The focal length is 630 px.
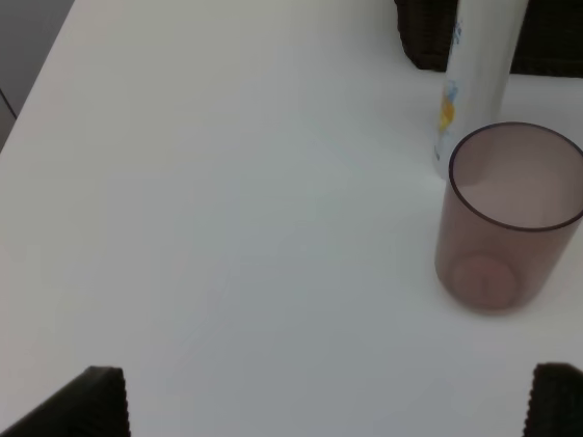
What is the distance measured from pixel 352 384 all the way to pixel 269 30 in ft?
1.072

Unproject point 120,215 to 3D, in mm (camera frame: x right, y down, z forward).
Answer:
(-119, -2, 443)

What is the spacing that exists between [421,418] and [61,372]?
0.683ft

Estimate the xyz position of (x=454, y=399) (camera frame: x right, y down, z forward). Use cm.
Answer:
(9.0, 9.9, 34.6)

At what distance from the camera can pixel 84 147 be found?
48.4 cm

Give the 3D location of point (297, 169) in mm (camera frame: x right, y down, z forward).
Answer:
(5, -35, 456)

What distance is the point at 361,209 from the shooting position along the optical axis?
0.430 meters

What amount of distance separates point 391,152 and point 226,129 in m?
0.127

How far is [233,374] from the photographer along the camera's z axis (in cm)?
36.6

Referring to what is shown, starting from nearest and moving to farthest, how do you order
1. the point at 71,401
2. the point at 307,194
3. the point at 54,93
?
the point at 71,401, the point at 307,194, the point at 54,93

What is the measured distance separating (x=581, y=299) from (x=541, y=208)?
0.065 m

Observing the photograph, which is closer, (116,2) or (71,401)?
(71,401)

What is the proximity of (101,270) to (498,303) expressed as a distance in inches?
9.80

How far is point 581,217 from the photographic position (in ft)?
1.010

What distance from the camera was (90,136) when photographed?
19.32 inches

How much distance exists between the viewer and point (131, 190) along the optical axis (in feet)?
1.494

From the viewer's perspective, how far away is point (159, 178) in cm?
46.0

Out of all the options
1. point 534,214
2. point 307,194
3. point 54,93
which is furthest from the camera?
point 54,93

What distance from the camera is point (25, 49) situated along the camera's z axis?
2.818ft

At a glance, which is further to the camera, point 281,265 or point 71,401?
point 281,265

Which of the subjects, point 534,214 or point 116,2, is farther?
point 116,2

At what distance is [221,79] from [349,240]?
0.623 ft

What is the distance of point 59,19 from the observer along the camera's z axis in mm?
815
